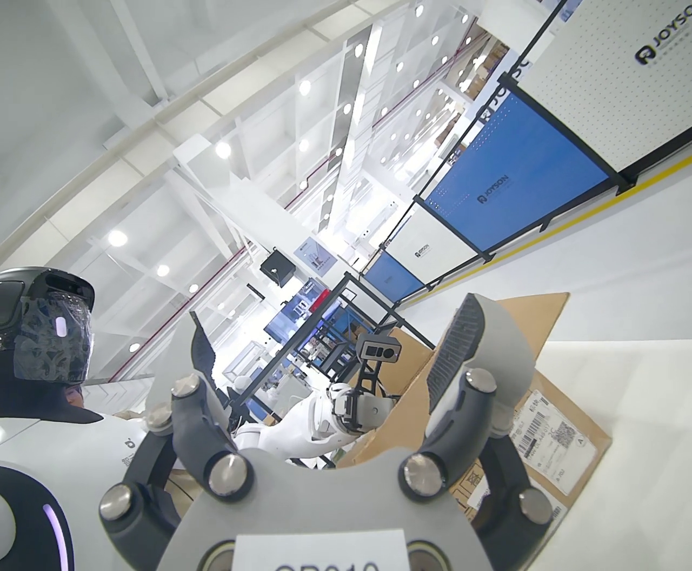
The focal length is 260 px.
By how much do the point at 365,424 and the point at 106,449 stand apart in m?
0.41

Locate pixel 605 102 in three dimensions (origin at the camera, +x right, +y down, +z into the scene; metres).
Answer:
(1.597, -1.140, 1.370)

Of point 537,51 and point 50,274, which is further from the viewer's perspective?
point 537,51

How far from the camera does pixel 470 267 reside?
3.35m

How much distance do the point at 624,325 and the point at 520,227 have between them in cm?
170.2

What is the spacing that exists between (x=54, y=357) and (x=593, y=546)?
2.697ft

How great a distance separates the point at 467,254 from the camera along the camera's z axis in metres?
3.12

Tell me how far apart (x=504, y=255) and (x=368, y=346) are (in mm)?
2885

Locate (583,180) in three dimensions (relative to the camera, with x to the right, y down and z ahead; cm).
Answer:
(180.3, -81.8, 179.9)

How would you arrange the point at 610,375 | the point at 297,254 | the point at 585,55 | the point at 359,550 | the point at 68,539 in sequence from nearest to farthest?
the point at 359,550 < the point at 68,539 < the point at 610,375 < the point at 585,55 < the point at 297,254

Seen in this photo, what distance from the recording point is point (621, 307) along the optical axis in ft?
3.65

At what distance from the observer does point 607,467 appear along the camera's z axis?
0.31m

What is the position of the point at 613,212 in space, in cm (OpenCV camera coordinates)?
(180.6, -52.0, 158.3)

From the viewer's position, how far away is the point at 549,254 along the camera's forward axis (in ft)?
6.50

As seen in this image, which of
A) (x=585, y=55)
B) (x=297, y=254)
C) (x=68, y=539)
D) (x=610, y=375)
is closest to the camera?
(x=68, y=539)

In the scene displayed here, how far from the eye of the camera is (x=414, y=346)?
667mm

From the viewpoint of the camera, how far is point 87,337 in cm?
48.8

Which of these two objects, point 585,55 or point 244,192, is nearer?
point 585,55

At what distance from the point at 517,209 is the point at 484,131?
792 mm

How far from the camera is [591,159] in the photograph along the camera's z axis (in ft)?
5.45

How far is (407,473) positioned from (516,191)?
281.4 cm

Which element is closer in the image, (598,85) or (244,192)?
(598,85)

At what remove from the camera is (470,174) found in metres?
2.40
